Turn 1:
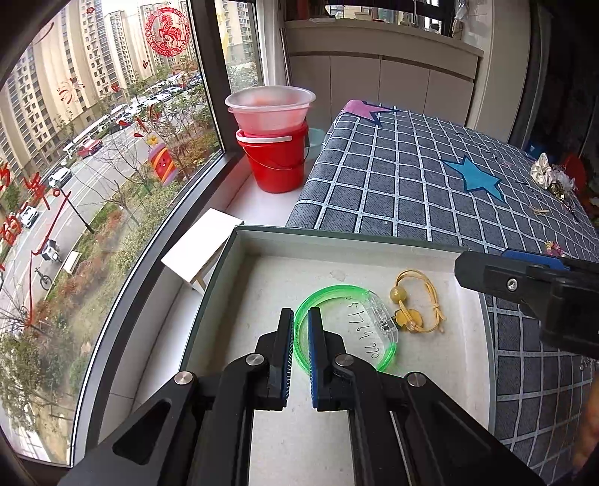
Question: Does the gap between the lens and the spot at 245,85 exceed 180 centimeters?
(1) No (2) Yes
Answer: 1

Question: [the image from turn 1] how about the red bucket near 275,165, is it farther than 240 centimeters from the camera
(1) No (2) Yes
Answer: 1

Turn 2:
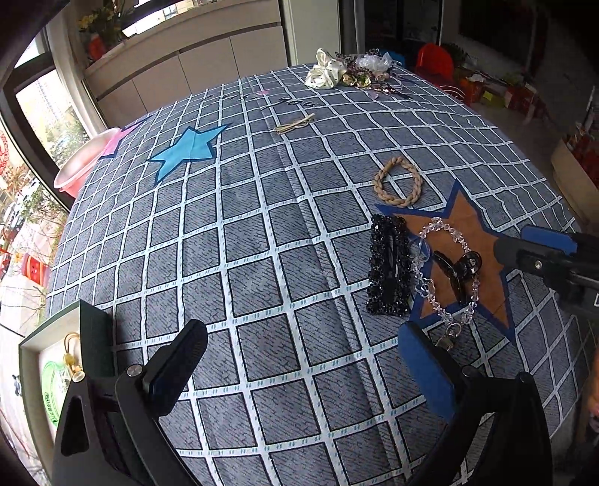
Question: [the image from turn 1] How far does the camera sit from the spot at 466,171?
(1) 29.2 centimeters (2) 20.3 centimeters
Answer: 1

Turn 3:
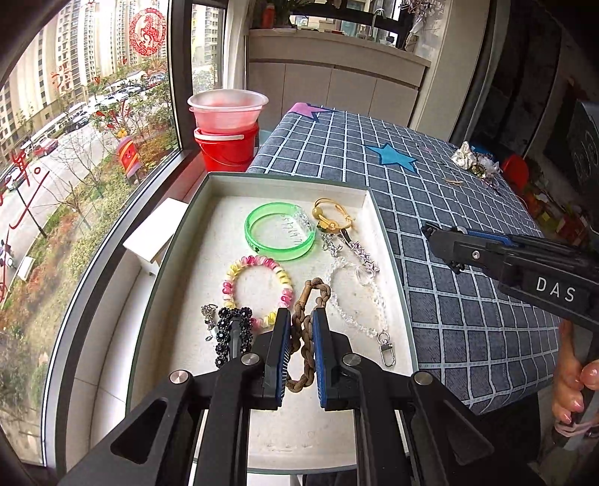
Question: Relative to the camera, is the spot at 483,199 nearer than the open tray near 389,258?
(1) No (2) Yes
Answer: 1

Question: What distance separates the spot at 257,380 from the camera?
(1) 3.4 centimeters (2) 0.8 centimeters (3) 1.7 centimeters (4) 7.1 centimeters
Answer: 4

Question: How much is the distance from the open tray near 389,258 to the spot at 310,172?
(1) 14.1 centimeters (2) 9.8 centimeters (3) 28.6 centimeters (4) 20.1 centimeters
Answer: 4

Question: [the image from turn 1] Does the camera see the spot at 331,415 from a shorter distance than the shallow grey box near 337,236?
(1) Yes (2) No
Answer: 1

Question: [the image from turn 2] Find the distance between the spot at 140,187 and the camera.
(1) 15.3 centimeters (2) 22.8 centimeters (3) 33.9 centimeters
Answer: 2

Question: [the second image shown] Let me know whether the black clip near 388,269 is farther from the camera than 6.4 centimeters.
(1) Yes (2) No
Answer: 1

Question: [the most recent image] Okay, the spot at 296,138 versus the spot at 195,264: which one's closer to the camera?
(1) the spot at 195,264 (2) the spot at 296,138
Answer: 1

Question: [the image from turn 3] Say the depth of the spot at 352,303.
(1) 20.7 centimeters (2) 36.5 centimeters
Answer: 1

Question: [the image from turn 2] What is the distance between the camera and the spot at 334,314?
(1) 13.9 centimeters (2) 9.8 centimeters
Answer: 1

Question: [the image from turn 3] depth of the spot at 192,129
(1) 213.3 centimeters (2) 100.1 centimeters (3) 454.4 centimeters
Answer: 2

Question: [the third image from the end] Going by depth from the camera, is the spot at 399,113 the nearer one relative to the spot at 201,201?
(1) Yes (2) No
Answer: 1

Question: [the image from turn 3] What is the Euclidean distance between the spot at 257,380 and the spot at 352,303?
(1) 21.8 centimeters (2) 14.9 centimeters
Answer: 2

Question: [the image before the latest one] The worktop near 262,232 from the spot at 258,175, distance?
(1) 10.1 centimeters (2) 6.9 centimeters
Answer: 2

